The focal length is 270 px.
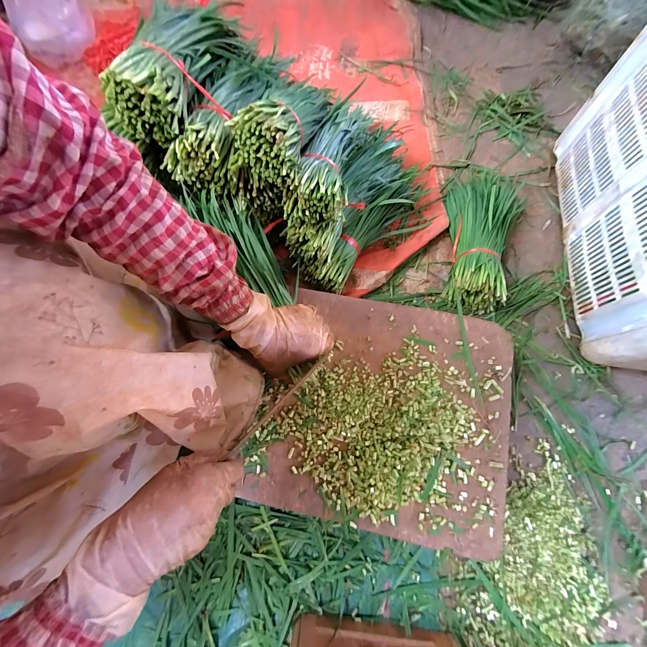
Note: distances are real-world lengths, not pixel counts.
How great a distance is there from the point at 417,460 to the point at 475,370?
0.547 ft

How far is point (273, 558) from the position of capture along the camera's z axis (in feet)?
1.58

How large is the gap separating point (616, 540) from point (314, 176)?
83.8 cm

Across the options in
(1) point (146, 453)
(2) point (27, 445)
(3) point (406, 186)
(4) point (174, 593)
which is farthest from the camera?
(3) point (406, 186)

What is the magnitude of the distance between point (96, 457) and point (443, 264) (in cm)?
72.0

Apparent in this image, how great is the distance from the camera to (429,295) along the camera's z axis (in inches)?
24.05

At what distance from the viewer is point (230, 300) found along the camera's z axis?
290mm

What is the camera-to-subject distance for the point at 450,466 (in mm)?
389

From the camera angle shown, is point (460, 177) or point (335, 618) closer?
point (335, 618)

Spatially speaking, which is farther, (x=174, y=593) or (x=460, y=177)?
(x=460, y=177)

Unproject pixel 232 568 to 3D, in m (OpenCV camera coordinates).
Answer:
(-0.161, 0.432, 0.483)

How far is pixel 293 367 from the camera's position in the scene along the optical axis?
37.1 cm

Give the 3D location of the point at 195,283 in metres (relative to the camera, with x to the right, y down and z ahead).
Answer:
(-0.125, -0.039, 0.267)

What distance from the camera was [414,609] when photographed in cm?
46.7

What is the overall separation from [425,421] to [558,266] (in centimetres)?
54.3

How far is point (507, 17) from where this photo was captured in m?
0.90

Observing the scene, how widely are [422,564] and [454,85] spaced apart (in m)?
1.20

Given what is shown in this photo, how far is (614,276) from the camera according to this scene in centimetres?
51.6

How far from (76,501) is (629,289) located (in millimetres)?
904

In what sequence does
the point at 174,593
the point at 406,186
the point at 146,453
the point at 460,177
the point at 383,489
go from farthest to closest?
1. the point at 460,177
2. the point at 406,186
3. the point at 174,593
4. the point at 146,453
5. the point at 383,489

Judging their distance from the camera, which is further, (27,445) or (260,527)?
(260,527)

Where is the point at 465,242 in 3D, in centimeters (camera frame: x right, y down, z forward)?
(30.1, -17.1, 57.9)

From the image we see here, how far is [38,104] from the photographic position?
15.8 centimetres
